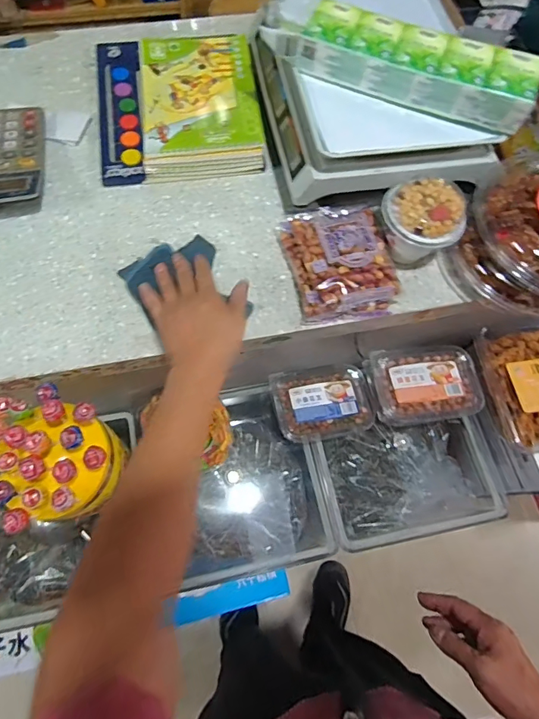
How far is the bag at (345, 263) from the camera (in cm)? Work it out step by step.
Opposite edges: (322, 209), (356, 317)
Actual size ≈ 14.1 cm
Size in the image = sqrt((356 - 322)^2 + (317 - 209)^2) = 113 px
Focal length ≈ 450 px
Depth = focal length * actual size / size in the image = 450 * 14.1 / 113 = 56.2 cm
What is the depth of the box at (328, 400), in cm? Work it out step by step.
Opposite edges: (275, 414), (369, 393)
Actual size ≈ 16.6 cm
Size in the image = sqrt((369 - 275)^2 + (414 - 393)^2) = 96 px
Depth = focal length * actual size / size in the image = 450 * 16.6 / 96 = 77.8 cm
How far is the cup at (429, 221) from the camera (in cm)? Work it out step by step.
Opposite edges: (423, 177), (423, 262)
Actual size ≈ 10.6 cm
Size in the image = 262 - 177 = 85 px
Depth = focal length * actual size / size in the image = 450 * 10.6 / 85 = 56.1 cm
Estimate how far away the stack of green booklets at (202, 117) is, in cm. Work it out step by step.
Opposite edges: (202, 36), (202, 178)
Actual size ≈ 20.9 cm
Size in the image = 178 - 36 = 142 px
Depth = focal length * actual size / size in the image = 450 * 20.9 / 142 = 66.2 cm
